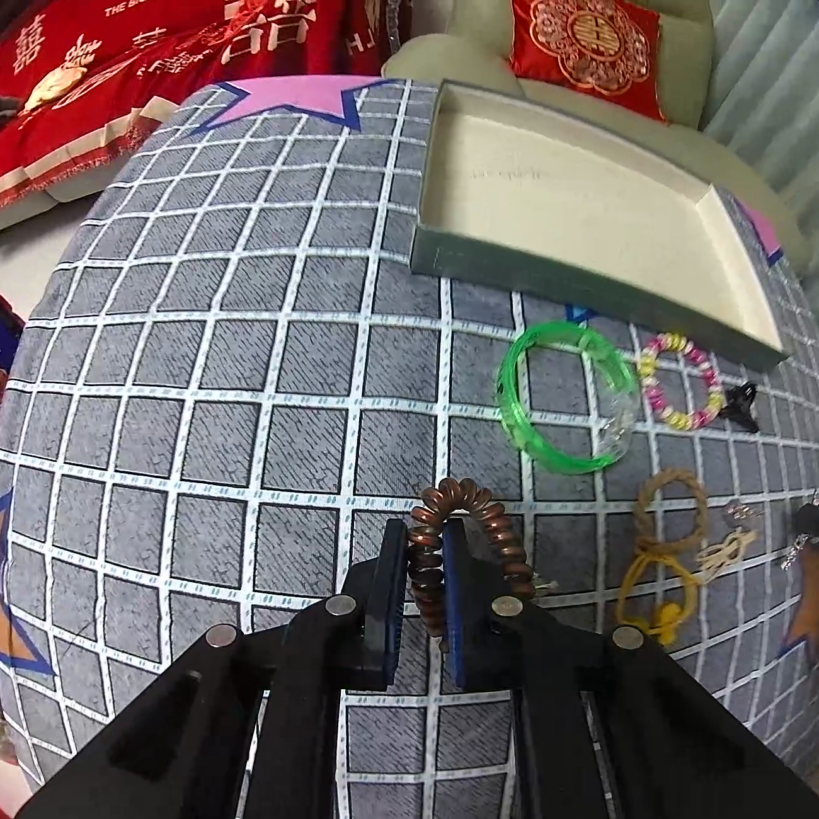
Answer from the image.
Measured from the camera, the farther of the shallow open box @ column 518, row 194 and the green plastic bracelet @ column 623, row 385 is the shallow open box.
